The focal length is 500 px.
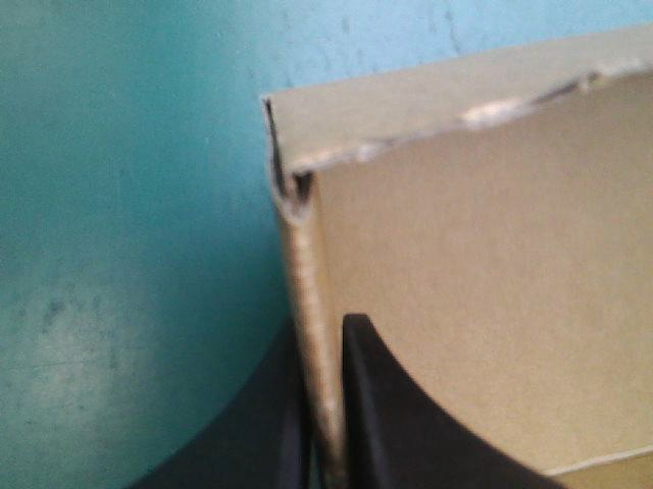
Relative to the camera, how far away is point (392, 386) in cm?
8.4

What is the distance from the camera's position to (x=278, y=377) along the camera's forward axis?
0.09m

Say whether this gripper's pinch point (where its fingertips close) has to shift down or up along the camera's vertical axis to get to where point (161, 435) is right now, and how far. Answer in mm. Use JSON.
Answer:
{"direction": "down", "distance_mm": 61}

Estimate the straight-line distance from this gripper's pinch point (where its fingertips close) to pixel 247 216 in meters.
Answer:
0.11

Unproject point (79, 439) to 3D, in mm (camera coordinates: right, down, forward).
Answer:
(-103, 93, 215)

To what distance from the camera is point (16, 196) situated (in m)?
0.22

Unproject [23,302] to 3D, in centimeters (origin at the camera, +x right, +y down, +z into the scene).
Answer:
(-12.8, 3.5, 21.8)

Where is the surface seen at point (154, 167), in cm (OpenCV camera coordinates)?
(-7.4, -2.3, 22.2)

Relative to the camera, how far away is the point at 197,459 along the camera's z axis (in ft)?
0.21

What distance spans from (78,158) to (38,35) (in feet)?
0.19

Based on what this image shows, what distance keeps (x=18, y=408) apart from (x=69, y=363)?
0.03m

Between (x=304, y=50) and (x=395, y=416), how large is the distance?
0.607 feet

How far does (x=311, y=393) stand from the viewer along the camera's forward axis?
9.1 centimetres

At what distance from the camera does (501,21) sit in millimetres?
228

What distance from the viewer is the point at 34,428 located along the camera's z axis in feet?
0.71

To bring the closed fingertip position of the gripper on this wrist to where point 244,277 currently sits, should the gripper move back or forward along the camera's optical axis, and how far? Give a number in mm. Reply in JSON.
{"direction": "forward", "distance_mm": 100}

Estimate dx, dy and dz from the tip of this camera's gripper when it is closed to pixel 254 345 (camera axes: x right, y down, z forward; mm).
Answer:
(-31, 23, 99)

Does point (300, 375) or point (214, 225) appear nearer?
point (300, 375)

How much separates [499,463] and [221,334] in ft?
0.56

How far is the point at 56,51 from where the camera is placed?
224mm

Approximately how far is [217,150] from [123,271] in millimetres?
66

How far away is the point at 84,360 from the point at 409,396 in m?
0.18

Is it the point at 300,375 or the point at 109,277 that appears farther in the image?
the point at 109,277

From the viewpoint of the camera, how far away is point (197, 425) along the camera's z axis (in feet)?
0.71

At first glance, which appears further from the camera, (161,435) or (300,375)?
(161,435)
